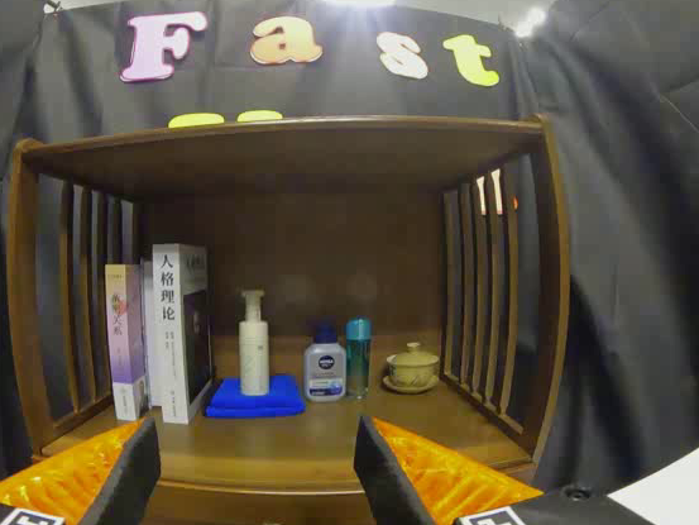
Does the saucer near (395, 387) fall at a range of less than 1500 mm from the camera? Answer: Yes
Where along the depth axis is the white pump bottle near (255, 343), counting from the camera, in millimetres? Just the number. Answer: 578
how far pixel (13, 172) from the white pump bottle near (255, 343)
I need it in millimetres. Just the number. Answer: 417
Give the depth of pixel (154, 375) relative to the camera. I need it in millimetres. Just the number. Answer: 483
Need to know if the small squat bottle near (324, 368) is further from the camera than pixel (436, 328). Answer: No
In this photo, does the folded blue cloth near (272, 404) lie less than 300 mm from the point the shot was taken from? Answer: No
What depth does the camera see pixel (124, 311) at, in millimetres? Just the number. Answer: 451
Along the viewing direction, how far away is pixel (13, 172), in millimetres? Just the number. Answer: 325
